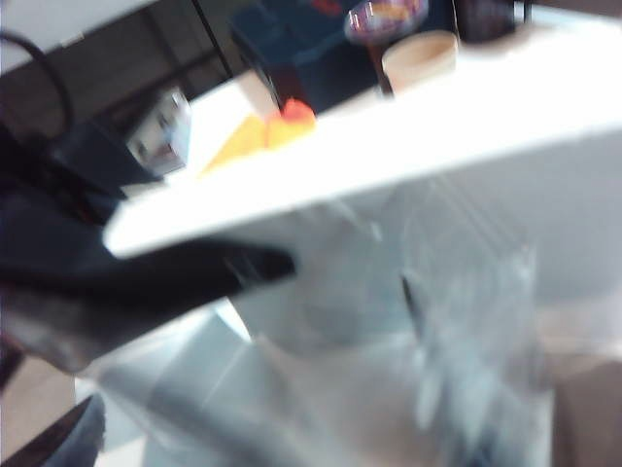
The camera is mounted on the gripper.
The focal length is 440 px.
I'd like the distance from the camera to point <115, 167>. 14.4 cm
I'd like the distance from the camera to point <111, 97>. 238.3 cm
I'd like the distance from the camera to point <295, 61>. 57.1 cm
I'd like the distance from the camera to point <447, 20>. 60.7 cm
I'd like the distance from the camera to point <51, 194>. 14.6 cm
